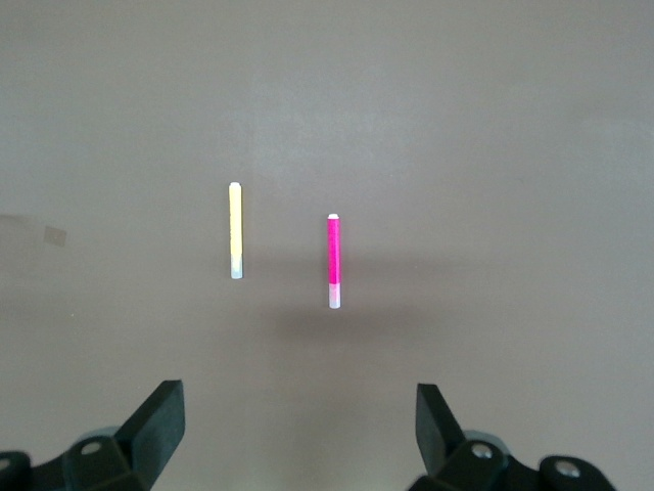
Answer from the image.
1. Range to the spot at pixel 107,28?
The depth at the spot at pixel 107,28 is 51.2 centimetres.
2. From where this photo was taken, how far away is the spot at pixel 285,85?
The camera is separated from the spot at pixel 285,85 by 52.4 centimetres.
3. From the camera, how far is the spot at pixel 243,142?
The camera sees the spot at pixel 243,142 at a depth of 53.4 centimetres.
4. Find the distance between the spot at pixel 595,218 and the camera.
The spot at pixel 595,218 appears at a camera distance of 55.3 centimetres.
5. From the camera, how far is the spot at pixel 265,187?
The range from the camera to the spot at pixel 265,187 is 54.4 centimetres.
